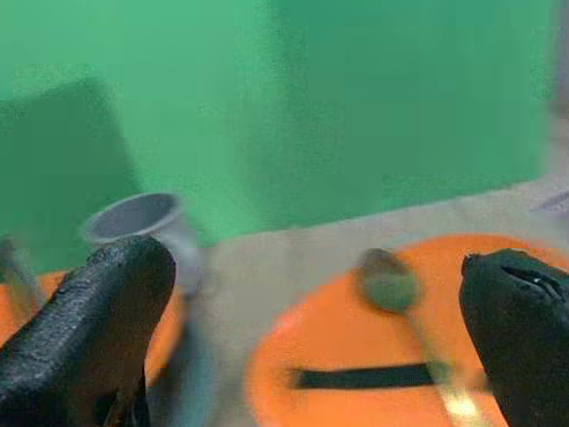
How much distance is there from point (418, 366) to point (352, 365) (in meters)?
0.039

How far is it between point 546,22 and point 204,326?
37.5 centimetres

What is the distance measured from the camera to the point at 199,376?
0.289 metres

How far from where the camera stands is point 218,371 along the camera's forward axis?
12.07 inches

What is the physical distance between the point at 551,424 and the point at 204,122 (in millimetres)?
388

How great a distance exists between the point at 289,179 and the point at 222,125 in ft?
0.266

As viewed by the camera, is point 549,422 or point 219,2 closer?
point 549,422

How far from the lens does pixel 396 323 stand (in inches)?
12.17

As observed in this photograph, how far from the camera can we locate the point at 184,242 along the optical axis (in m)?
0.390

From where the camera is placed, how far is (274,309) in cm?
35.5

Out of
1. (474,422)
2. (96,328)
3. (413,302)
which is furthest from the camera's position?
(413,302)

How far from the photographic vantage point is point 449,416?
0.243 m

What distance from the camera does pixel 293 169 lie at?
44.8 cm

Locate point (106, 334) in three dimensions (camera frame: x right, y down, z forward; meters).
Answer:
(-0.026, 0.018, 0.068)

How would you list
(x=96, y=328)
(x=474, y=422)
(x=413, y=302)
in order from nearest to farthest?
(x=96, y=328) → (x=474, y=422) → (x=413, y=302)

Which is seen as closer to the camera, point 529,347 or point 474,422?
point 529,347

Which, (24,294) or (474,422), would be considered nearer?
(474,422)

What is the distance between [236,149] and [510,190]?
25.8 centimetres

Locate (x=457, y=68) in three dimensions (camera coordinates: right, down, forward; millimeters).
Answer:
(150, -125, 413)

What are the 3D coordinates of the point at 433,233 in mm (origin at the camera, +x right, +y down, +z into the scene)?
(127, 17, 403)

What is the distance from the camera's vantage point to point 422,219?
42.5 cm

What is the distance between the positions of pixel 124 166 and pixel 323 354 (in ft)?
0.856

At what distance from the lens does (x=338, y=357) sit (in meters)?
0.293
